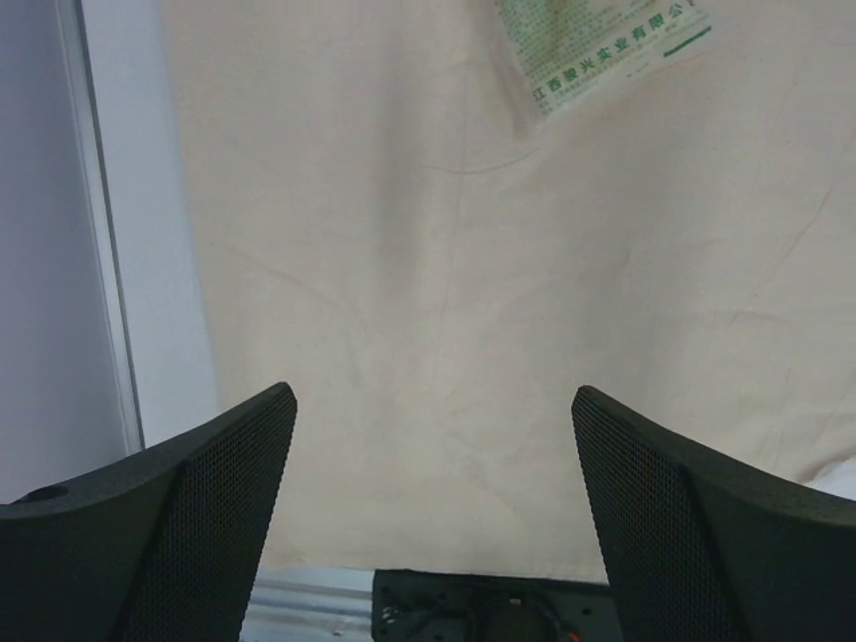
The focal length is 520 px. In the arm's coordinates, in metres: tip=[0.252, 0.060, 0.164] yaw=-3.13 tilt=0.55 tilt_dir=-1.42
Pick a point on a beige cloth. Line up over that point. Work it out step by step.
Beige cloth: pixel (423, 266)
Where the gripper would land: (457, 277)
Gap right in the image ≈ -0.019 m
Gap up in the image ≈ 0.005 m
Image right, in the arm's axes = (cos(yaw), sin(yaw)) = (cos(-3.13), sin(-3.13)) = (-1.000, -0.012)
Image up, in the arm's axes = (-sin(yaw), cos(yaw)) = (0.012, -1.000)
Move = gap right × image right + gap up × image up = -0.019 × (-1.000, -0.012) + 0.005 × (0.012, -1.000) = (0.019, -0.005) m
Goal = tip + move = (0.252, 0.060) + (0.019, -0.005) = (0.271, 0.055) m
Distance to move = √(0.019² + (-0.005)²) = 0.01965 m
Lined up before the move (within 0.02 m)? 0.01965 < 0.02, so yes
